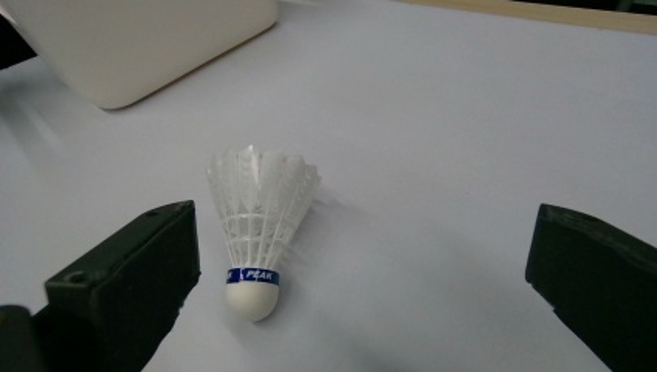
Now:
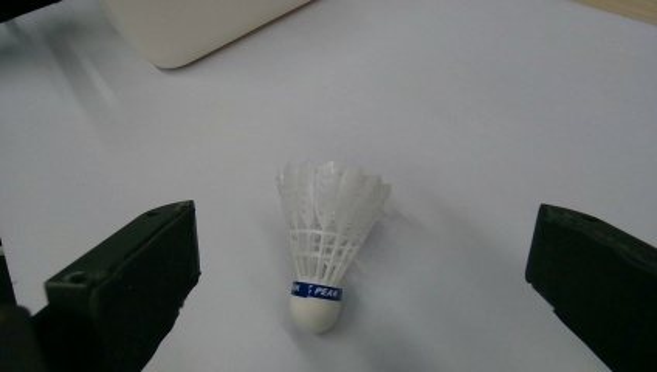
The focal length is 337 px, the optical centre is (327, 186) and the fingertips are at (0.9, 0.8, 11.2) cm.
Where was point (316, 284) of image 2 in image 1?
[249, 268]
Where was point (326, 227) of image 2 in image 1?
[252, 209]
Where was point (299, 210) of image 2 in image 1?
[226, 197]
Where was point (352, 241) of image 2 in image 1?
[282, 221]
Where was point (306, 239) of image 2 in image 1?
[235, 225]
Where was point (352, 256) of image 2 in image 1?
[286, 240]
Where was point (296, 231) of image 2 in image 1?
[226, 220]
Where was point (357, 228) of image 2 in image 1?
[285, 209]
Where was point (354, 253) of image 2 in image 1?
[287, 237]
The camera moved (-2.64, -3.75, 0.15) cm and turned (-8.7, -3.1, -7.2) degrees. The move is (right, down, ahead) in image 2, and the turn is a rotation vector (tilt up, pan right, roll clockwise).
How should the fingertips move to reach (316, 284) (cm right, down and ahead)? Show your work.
Match in image 1: (249, 268)
Lens distortion: small
With the camera's turn undone = (249, 268) rotated by (8.7, 3.1, 7.2) degrees = (263, 206)
Disparity in y = 206 - 284 = -78 px
Pixels from centre = 206 - 186 = 20 px
Depth = (focal length · move down - pixels from centre · move ahead) / disparity = (337 · (-3.75) - 20 · 0.15) / (-78) = (-1263.75 - 3) / (-78) = -1266.75 / (-78) = 16.2 cm
Right of the camera = (x - centre x) · depth / focal length = (316 - 327) · 16.2 / 337 = -0.5 cm
Down from the camera = (y - centre y) · depth / focal length = (284 - 186) · 16.2 / 337 = 4.7 cm
From the fingertips = (right, down, depth) - fingertips = (-0.5, 4.7, 16.2) - (0.9, 0.8, 11.2) = (-1.4, 3.9, 5.0) cm
Between the fingers? no
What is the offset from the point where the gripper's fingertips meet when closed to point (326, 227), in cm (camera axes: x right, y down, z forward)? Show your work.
Match in image 1: (252, 209)
Lens distortion: small
With the camera's turn undone = (252, 209) rotated by (8.7, 3.1, 7.2) degrees = (272, 149)
Disparity in y = 149 - 227 = -78 px
Pixels from centre = 149 - 186 = -37 px
Depth = (focal length · move down - pixels from centre · move ahead) / disparity = (337 · (-3.75) - (-37) · 0.15) / (-78) = (-1263.75 - (-5.55)) / (-78) = -1258.2 / (-78) = 16.1 cm
Right of the camera = (x - centre x) · depth / focal length = (326 - 327) · 16.1 / 337 = 0.0 cm
Down from the camera = (y - centre y) · depth / focal length = (227 - 186) · 16.1 / 337 = 2.0 cm
From the fingertips = (right, down, depth) - fingertips = (0.0, 2.0, 16.1) - (0.9, 0.8, 11.2) = (-0.9, 1.2, 4.9) cm
Between the fingers? no
